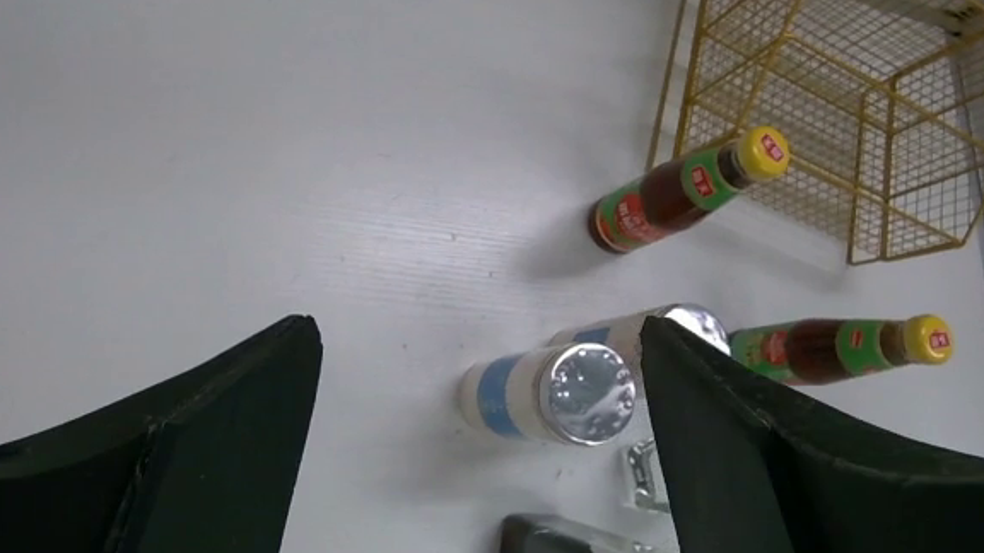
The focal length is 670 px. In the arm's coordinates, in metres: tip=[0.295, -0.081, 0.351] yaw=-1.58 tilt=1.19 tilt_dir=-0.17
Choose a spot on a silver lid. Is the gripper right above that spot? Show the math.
Silver lid: at (586, 386)
Where the gripper would land: (310, 405)
Offset right in the image: about 0.134 m
Offset up in the image: about 0.005 m
Image right, in the arm's axes = (cos(yaw), sin(yaw)) = (cos(-1.58), sin(-1.58)) = (-0.009, -1.000)
Image up, in the arm's axes = (-sin(yaw), cos(yaw)) = (1.000, -0.009)
Move = offset right * image right + offset up * image up = 0.134 * (-0.009, -1.000) + 0.005 * (1.000, -0.009) = (0.004, -0.134) m
Target = tip + move = (0.295, -0.081) + (0.004, -0.134) = (0.299, -0.215) m
Distance to move = sqrt(0.004^2 + (-0.134)^2) = 0.134 m
Lined up (within 0.02 m)? 0.134 >= 0.02, so no
